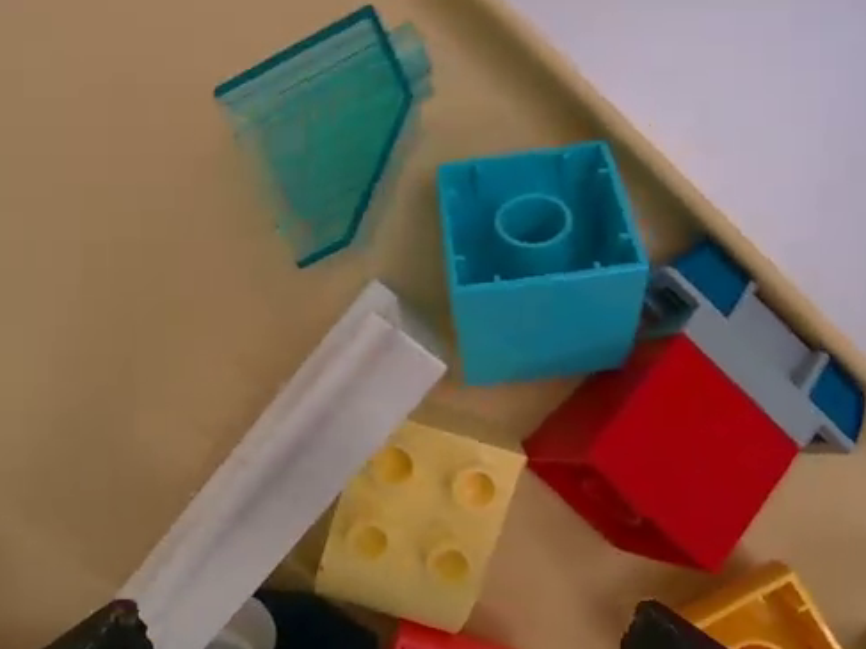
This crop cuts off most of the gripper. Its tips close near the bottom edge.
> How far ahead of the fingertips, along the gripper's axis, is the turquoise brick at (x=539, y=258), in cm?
4.8 cm.
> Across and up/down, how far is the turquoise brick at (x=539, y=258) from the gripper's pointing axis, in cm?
2.7 cm to the right and 4.0 cm up.
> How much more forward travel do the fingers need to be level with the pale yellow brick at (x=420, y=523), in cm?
4.1 cm.
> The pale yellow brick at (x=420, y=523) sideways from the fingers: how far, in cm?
0.7 cm to the right.
